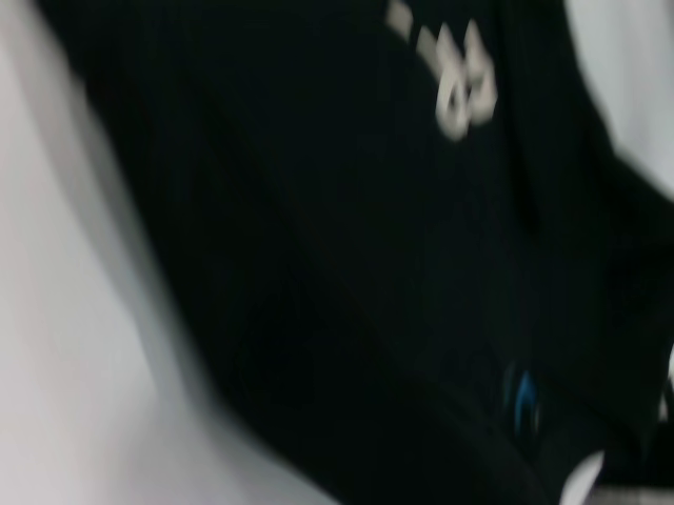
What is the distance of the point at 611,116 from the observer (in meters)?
0.569

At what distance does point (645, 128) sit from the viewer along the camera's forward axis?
25.54 inches

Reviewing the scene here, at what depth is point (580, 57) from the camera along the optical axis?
1.720 feet

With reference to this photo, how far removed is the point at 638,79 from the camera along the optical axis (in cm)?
67.0
